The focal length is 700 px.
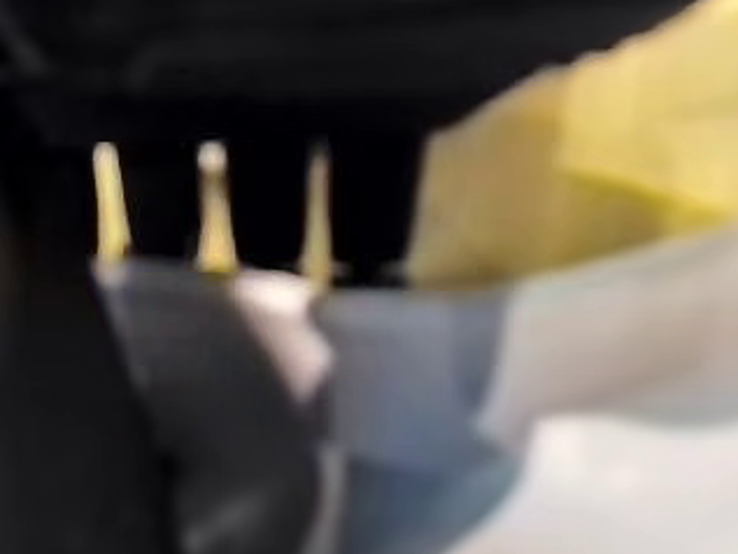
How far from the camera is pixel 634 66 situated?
0.123m

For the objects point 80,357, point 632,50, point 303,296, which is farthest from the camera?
point 632,50

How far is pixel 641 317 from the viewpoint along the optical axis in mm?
104

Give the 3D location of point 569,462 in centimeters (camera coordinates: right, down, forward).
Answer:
(2.9, 2.7, 10.7)

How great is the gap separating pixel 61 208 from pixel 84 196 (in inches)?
0.41

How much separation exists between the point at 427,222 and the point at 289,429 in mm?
56

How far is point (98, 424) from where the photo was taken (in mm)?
66

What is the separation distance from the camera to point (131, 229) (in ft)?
0.348

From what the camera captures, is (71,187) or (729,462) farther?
(729,462)

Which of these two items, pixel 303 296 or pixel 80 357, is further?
pixel 303 296

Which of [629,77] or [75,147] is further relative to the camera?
[629,77]

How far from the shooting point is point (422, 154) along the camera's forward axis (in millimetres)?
106

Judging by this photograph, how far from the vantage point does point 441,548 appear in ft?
0.333

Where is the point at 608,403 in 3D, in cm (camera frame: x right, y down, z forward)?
(3.4, 1.8, 10.8)

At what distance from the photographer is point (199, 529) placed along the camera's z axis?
0.332 ft

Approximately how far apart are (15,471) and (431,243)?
9.9 cm

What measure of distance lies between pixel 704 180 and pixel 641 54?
0.076 feet

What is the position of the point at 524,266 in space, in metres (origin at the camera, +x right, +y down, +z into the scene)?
(0.028, -0.002, 0.133)

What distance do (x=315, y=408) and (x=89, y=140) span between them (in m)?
0.057

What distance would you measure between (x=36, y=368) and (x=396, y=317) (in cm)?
5.5

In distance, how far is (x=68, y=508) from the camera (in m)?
0.064

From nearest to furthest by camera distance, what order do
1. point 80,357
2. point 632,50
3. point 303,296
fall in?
point 80,357 → point 303,296 → point 632,50

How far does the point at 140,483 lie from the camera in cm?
7.6
